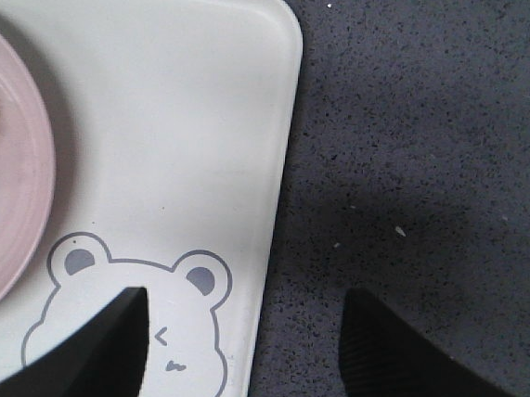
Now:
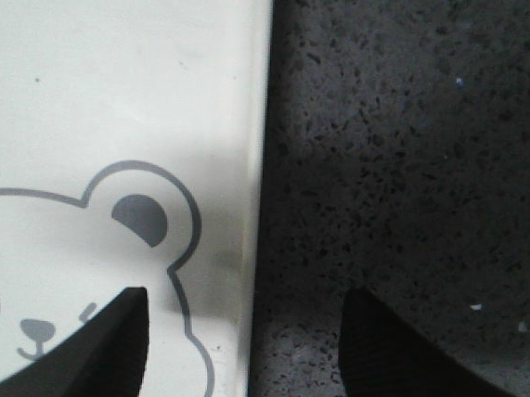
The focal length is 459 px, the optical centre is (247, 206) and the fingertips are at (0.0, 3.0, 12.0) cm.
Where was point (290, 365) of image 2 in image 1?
[268, 371]
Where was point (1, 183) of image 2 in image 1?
[129, 256]
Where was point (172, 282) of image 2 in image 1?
[212, 316]
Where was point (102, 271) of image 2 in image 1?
[174, 308]
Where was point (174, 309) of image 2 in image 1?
[210, 333]
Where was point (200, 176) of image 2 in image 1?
[235, 257]
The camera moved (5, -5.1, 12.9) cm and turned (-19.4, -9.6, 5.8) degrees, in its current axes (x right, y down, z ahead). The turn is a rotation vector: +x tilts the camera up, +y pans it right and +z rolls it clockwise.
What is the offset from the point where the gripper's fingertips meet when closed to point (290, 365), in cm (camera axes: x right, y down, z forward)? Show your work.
In image 1: (268, 371)
Lens distortion: small
Corrected for the turn = (268, 371) rotated by (19.4, 9.6, -5.8) degrees = (352, 204)
Parallax in y = 204 - 365 = -161 px
Pixels from centre = 204 - 206 = -2 px
Depth = (focal length * move down - pixels from centre * move ahead) / parallax = (459 * (-5.1) - (-2) * 12.9) / (-161) = (-2340.9 - (-25.8)) / (-161) = -2315.1 / (-161) = 14.4 cm
Right of the camera = (x - centre x) * depth / focal length = (290 - 247) * 14.4 / 459 = 1.3 cm
Down from the camera = (y - centre y) * depth / focal length = (365 - 206) * 14.4 / 459 = 5.0 cm
From the fingertips = (right, down, depth) - fingertips = (1.3, 5.0, 14.4) - (0.0, 3.0, 12.0) = (1.3, 2.0, 2.4) cm
If I closed now, would that point be between the fingertips? no
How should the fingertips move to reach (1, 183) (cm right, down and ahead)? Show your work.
In image 1: (129, 256)
Lens distortion: small
Corrected for the turn = (129, 256) rotated by (19.4, 9.6, -5.8) degrees = (205, 107)
Parallax in x = 205 - 1 = 204 px
Pixels from centre = 205 - 247 = -42 px
Depth = (focal length * move right - pixels from centre * move ahead) / parallax = (459 * 5 - (-42) * 12.9) / 204 = (2295 - (-541.8)) / 204 = 2836.8 / 204 = 13.9 cm
Right of the camera = (x - centre x) * depth / focal length = (1 - 247) * 13.9 / 459 = -7.4 cm
Down from the camera = (y - centre y) * depth / focal length = (183 - 206) * 13.9 / 459 = -0.7 cm
From the fingertips = (right, down, depth) - fingertips = (-7.4, -0.7, 13.9) - (0.0, 3.0, 12.0) = (-7.4, -3.7, 1.9) cm
If I closed now, would that point be between the fingertips? no
